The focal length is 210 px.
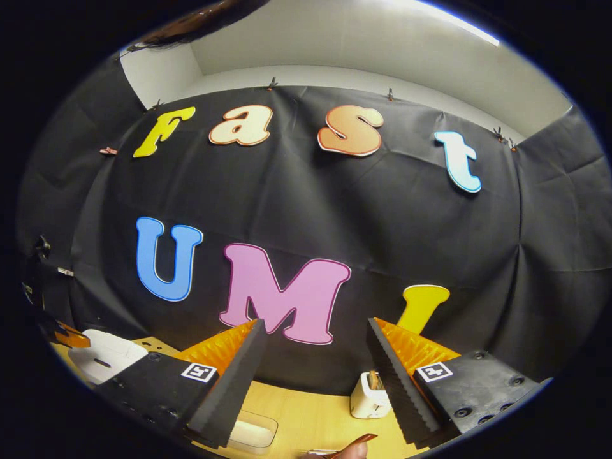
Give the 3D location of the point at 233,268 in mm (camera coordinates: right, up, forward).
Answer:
(-210, -126, 548)

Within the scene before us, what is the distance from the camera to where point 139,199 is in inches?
22.42

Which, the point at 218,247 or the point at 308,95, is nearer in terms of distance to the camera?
the point at 218,247

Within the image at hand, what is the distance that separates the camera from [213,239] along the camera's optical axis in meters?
0.561

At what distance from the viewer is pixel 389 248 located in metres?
0.517

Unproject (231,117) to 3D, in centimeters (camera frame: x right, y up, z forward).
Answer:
(-28.8, 49.1, 63.9)

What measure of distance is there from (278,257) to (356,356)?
0.453m

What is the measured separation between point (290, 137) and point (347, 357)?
835mm

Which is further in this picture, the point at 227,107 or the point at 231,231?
the point at 227,107

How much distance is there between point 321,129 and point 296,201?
0.291 m

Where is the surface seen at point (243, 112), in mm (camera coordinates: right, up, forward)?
(-246, 516, 645)

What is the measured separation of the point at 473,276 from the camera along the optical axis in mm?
468

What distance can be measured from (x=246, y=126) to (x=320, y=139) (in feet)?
0.935

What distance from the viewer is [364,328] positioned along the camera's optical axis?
524 mm

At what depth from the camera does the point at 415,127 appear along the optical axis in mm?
554

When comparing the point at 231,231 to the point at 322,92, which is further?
the point at 322,92

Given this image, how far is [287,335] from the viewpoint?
0.536 metres

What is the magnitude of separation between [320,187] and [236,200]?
24.9 centimetres

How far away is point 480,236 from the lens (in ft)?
1.557

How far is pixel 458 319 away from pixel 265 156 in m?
0.874

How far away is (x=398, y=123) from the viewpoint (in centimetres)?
56.3
